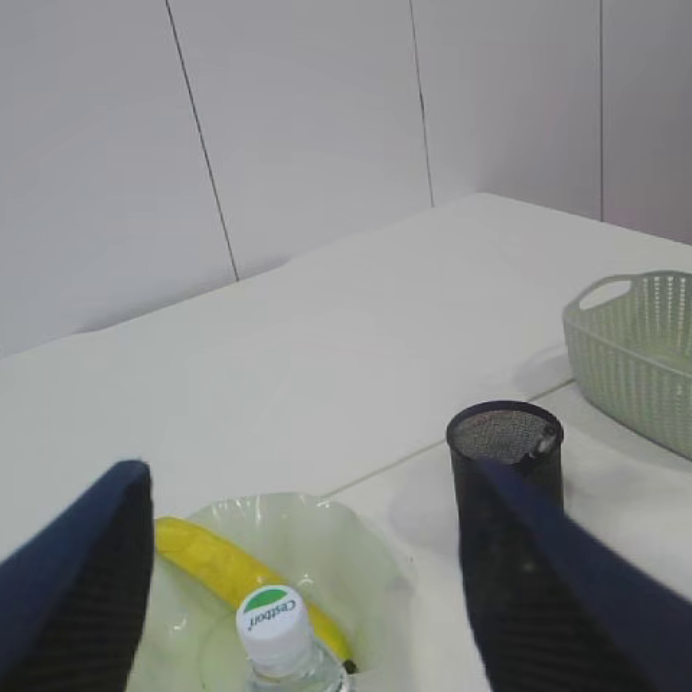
- the banana distance from fingertips: 438 mm
- axial distance tip to the bottle: 138 mm
- sideways and up-down TCP shift to the bottle: Left by 5 mm and down by 180 mm
